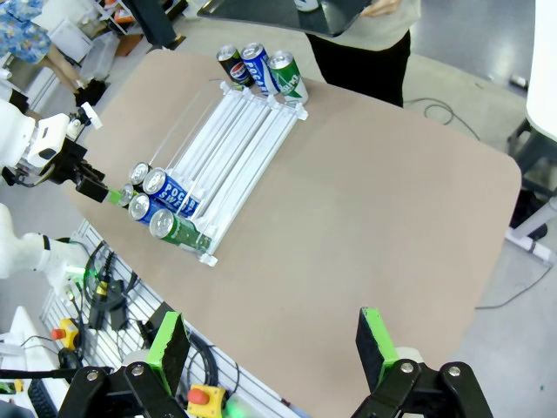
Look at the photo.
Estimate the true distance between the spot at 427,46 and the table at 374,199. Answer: 168.8 cm.
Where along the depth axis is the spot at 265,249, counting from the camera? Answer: 59.6 cm.
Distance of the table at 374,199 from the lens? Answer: 55.9 cm.
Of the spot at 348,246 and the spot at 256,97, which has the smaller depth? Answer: The spot at 348,246.
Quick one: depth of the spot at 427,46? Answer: 164.6 cm.
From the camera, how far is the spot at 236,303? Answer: 58.1 cm.
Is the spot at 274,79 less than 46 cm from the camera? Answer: No.
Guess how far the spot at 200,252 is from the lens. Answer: 60.9 cm.
